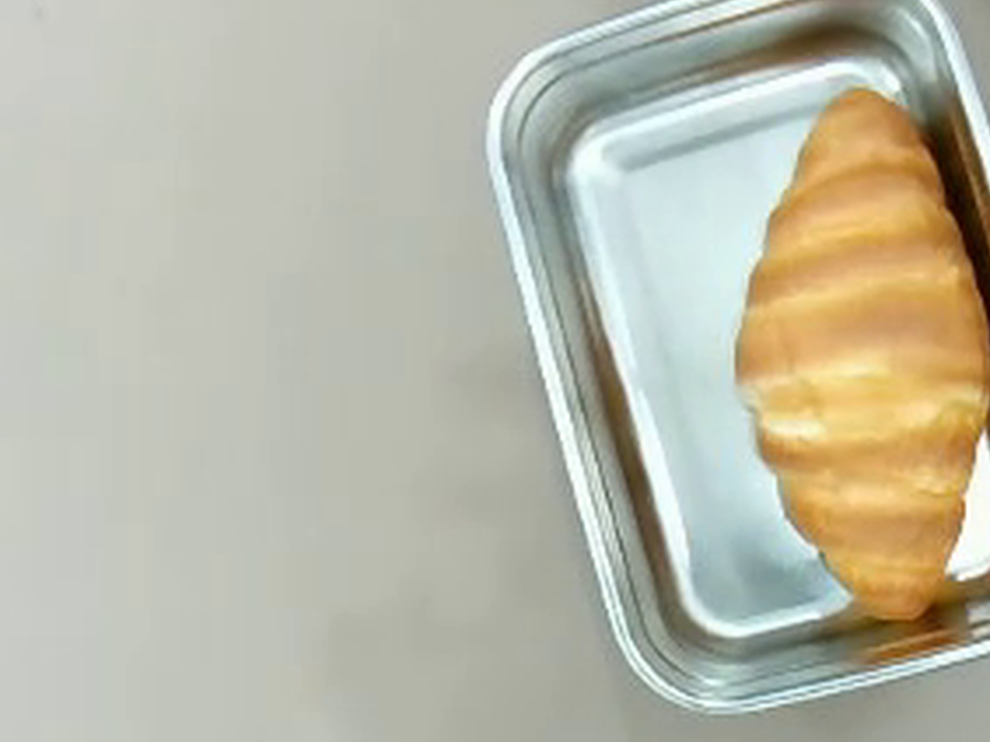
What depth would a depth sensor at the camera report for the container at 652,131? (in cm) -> 37.0 cm
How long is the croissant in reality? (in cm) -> 14.5 cm
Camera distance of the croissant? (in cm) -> 32.2 cm
